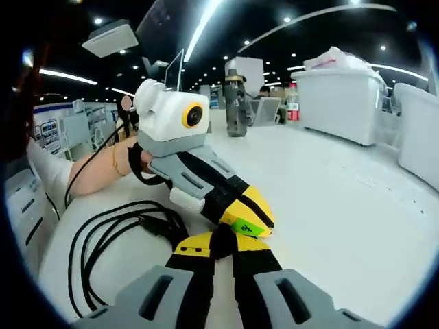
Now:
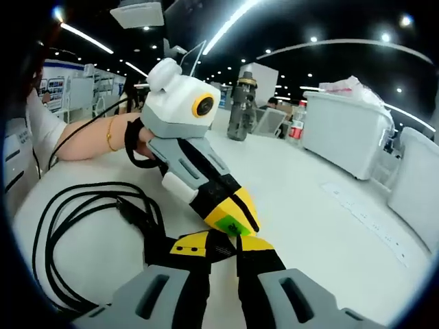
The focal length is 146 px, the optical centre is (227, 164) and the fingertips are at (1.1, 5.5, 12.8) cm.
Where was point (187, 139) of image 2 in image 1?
[187, 151]
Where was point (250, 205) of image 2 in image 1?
[262, 202]
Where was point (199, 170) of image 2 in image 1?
[202, 179]
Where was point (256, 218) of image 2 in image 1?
[270, 214]
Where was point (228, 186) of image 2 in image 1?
[235, 189]
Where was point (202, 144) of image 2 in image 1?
[203, 151]
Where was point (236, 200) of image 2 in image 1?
[245, 201]
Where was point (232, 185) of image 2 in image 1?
[240, 186]
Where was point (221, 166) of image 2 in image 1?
[226, 169]
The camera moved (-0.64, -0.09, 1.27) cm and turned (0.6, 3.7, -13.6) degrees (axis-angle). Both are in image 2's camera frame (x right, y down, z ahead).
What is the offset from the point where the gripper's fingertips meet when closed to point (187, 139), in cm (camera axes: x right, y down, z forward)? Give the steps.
Same point in image 1: (187, 151)
Lens distortion: small
Corrected for the turn = (187, 151) rotated by (-0.6, -3.7, 13.6) degrees = (181, 142)
Shift in x = 181 - 187 = -6 px, too small to triangulate
Depth by eye: about 16.1 cm
Right of the camera: about -4.6 cm
Down from the camera: about -2.9 cm
Offset = (right, down, depth) - fingertips = (-4.6, -2.9, 16.1) - (1.1, 5.5, 12.8) = (-5.7, -8.4, 3.3) cm
Between the fingers? no
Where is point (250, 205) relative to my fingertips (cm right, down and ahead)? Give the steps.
Same point in image 1: (262, 202)
Lens distortion: small
Corrected for the turn = (262, 202) rotated by (-0.6, -3.7, 13.6) degrees = (242, 209)
Shift in x = 242 - 250 = -8 px, too small to triangulate
Depth by eye: about 14.4 cm
Right of the camera: about 2.4 cm
Down from the camera: about 4.2 cm
Offset = (right, down, depth) - fingertips = (2.4, 4.2, 14.4) - (1.1, 5.5, 12.8) = (1.3, -1.3, 1.6) cm
Between the fingers? no
